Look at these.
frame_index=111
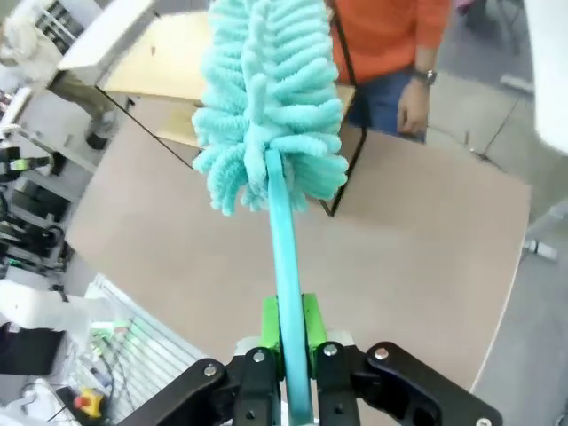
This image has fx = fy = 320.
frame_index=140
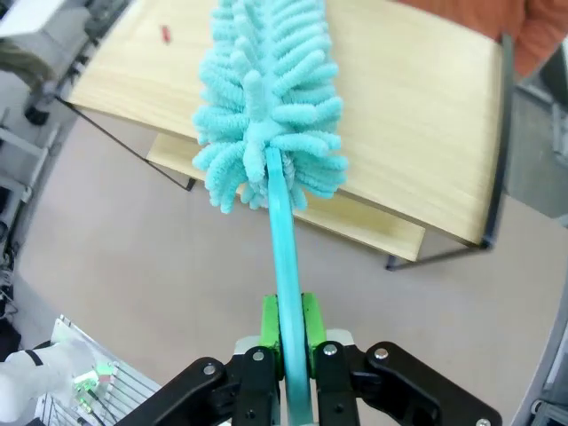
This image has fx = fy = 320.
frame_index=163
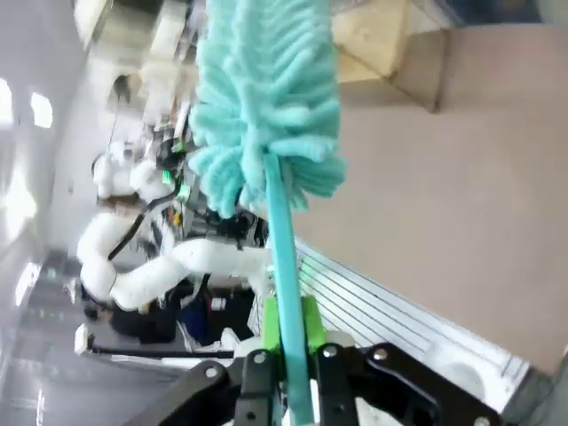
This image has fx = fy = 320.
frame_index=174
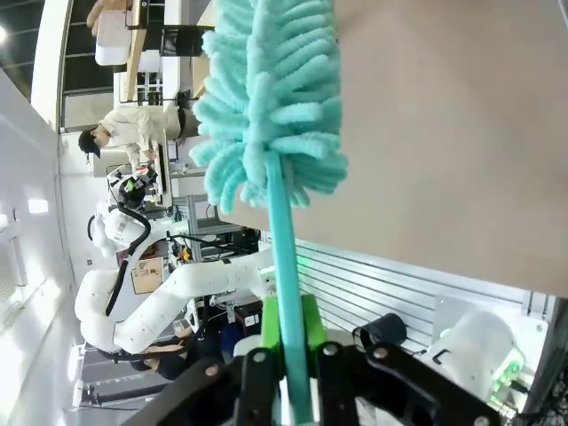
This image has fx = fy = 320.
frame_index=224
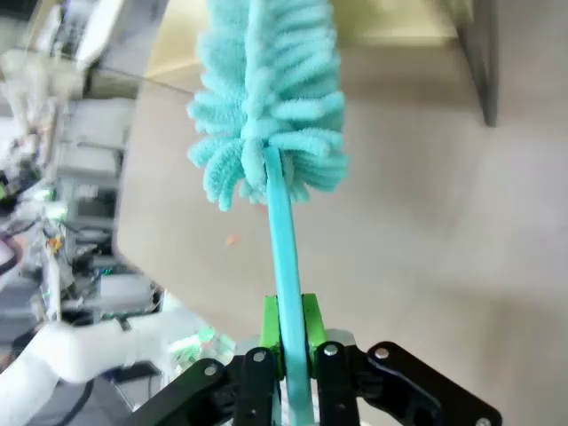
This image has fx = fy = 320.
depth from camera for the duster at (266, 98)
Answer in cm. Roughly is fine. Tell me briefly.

Depth: 15cm.

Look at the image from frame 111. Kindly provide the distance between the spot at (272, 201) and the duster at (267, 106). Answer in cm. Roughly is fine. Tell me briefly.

Approximately 5cm.

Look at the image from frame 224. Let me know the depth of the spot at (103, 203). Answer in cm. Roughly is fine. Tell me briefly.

215cm from the camera.

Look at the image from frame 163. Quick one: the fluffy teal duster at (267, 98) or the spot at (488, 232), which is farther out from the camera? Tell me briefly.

The spot at (488, 232) is more distant.

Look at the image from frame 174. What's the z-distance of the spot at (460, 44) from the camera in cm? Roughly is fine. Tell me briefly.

Close to 31cm.

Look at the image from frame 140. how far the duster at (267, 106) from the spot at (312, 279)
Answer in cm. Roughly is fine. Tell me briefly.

I get 41cm.

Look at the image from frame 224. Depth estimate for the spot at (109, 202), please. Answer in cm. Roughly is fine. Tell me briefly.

It's 221cm away.

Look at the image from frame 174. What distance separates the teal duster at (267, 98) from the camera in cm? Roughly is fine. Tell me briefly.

Roughly 14cm.

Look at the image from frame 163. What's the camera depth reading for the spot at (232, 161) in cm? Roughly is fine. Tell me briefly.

The camera is 16cm from the spot at (232, 161).

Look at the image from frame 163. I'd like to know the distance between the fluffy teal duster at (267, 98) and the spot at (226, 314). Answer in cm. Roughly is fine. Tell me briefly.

Roughly 242cm.

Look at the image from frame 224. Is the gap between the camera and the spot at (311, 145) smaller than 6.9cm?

No

